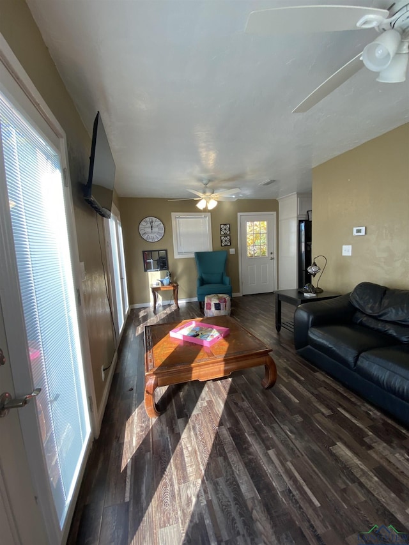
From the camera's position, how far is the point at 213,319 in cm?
253

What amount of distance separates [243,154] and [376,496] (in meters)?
3.07

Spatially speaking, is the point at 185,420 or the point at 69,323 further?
the point at 185,420

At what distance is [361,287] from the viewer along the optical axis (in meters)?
2.39

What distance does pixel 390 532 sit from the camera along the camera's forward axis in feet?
3.16

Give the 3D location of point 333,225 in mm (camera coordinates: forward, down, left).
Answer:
(3021, -663, -1816)

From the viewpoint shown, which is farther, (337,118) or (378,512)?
(337,118)

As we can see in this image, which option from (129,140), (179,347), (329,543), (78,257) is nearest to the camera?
(329,543)

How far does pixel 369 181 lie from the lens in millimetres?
2494

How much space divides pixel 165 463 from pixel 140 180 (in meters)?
3.55

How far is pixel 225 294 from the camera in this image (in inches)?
170

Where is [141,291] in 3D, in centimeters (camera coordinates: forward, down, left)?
(487, 42, 142)

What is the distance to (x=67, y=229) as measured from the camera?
52.1 inches

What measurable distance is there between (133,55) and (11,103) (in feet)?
2.77

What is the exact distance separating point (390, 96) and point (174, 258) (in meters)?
4.09

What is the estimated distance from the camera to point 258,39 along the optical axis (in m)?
1.18

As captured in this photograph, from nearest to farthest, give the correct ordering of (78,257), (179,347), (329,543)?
(329,543) < (78,257) < (179,347)

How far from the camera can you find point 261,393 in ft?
6.26

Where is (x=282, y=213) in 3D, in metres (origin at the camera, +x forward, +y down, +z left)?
(5.29, -1.46, -1.91)

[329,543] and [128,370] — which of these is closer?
[329,543]

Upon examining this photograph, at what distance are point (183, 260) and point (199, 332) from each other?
3.15 metres

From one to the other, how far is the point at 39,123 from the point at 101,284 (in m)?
1.40

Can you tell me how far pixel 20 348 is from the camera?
744mm
